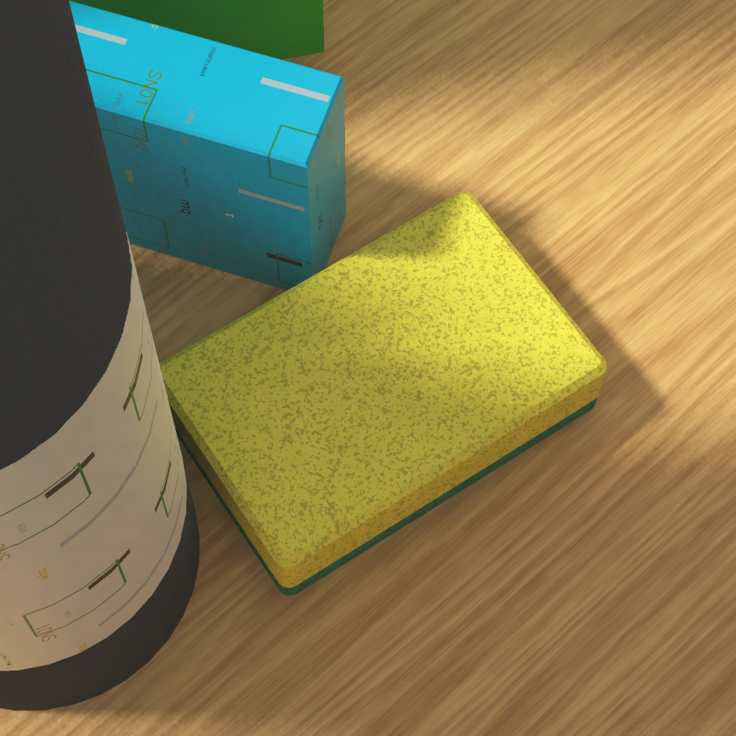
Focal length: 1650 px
Question: What is the maximum extent of the sponge located at (379,389)?
Answer: Approx. 4.3 inches.

Question: Measured side to side, is the sponge located at (379,389) larger than 1.2 inches?
Answer: Yes.

Question: What is the direct line distance between the sponge located at (379,389) and the box located at (218,148)?
Answer: Approx. 3.1 inches.

Question: Give me the range from the camera to the sponge located at (379,389).
Answer: Approx. 17.7 inches.

